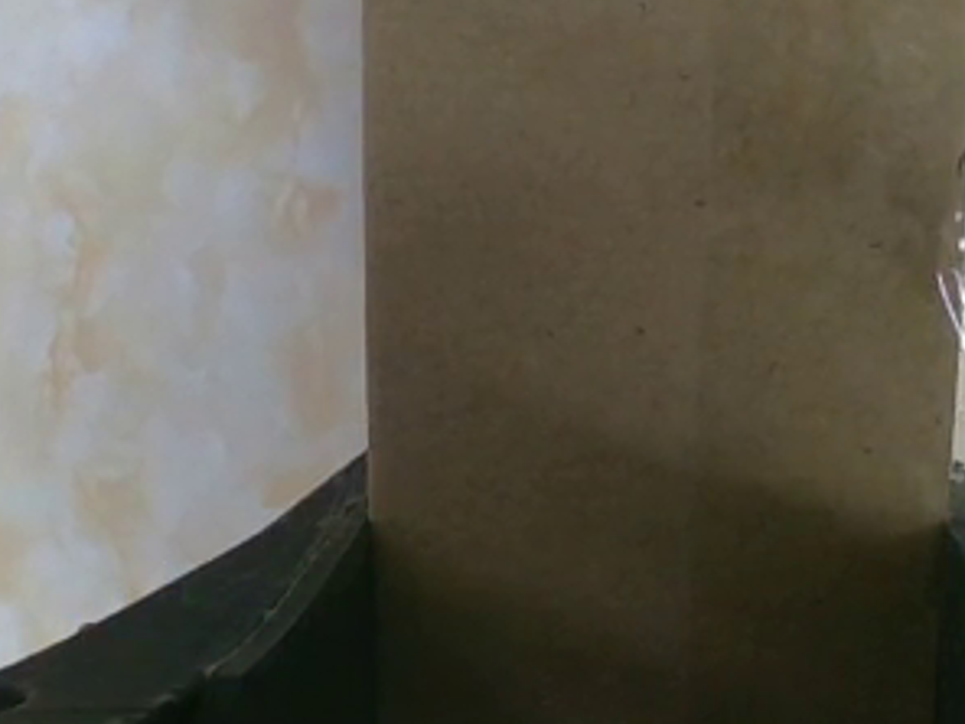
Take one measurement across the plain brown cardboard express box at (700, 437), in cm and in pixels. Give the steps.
True size ≈ 4.9 cm
Edge pixels: (373, 437), (950, 437)
Size in pixels = 950 - 373 = 577 px
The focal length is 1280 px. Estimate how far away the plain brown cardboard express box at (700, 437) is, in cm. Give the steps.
Distance from the camera = focal length * true size / size in pixels = 1280 * 4.9 / 577 = 10.9 cm
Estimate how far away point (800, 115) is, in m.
0.103
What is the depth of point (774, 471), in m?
0.109
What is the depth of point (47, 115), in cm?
19.9
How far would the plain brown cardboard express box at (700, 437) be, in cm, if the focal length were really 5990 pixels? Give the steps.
Distance from the camera = focal length * true size / size in pixels = 5990 * 4.9 / 577 = 50.9 cm
